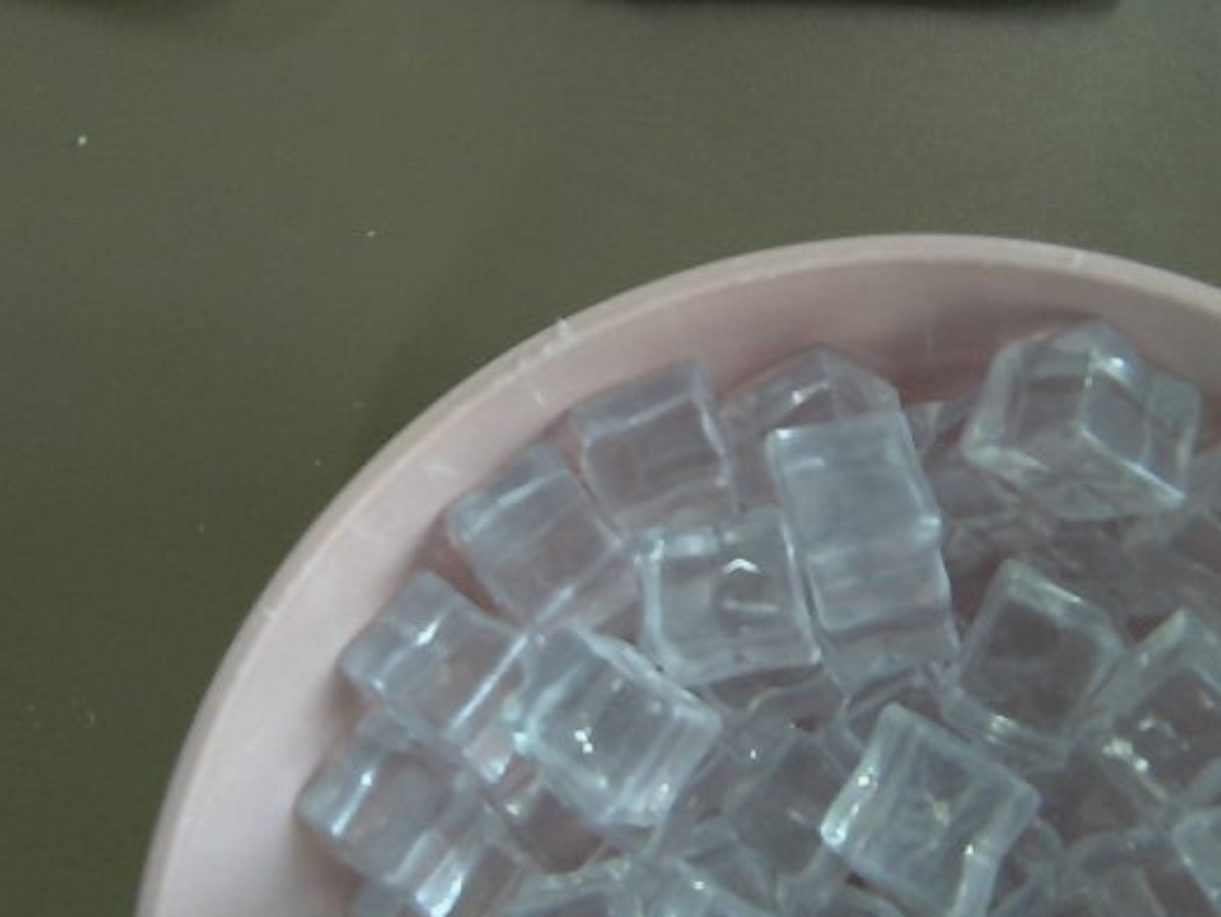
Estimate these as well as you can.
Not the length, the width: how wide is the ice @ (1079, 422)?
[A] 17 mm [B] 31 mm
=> B
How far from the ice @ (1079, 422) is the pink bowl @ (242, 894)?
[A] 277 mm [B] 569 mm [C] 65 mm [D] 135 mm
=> D
